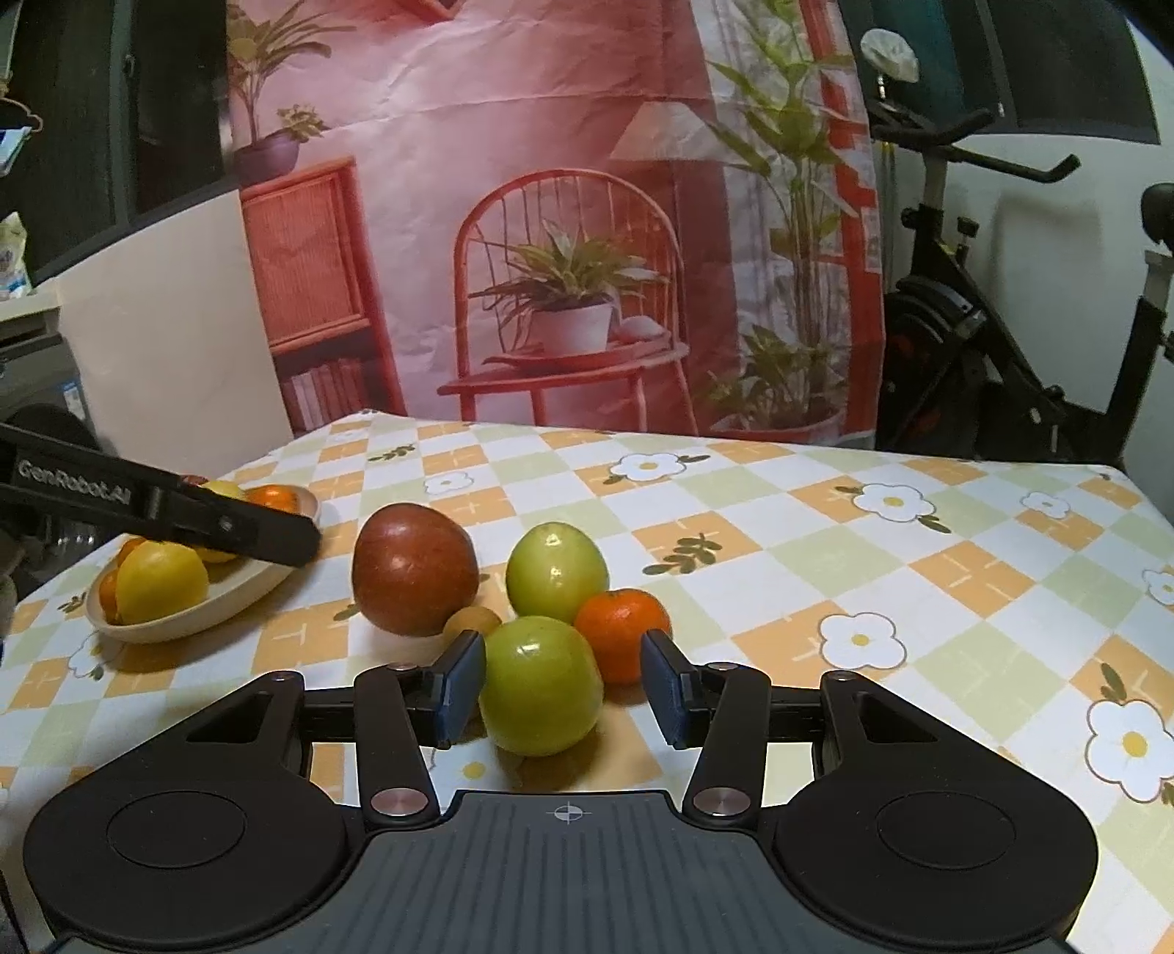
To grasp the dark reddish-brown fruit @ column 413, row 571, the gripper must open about 2.2 in.
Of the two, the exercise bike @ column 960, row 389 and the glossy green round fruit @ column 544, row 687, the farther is the exercise bike.
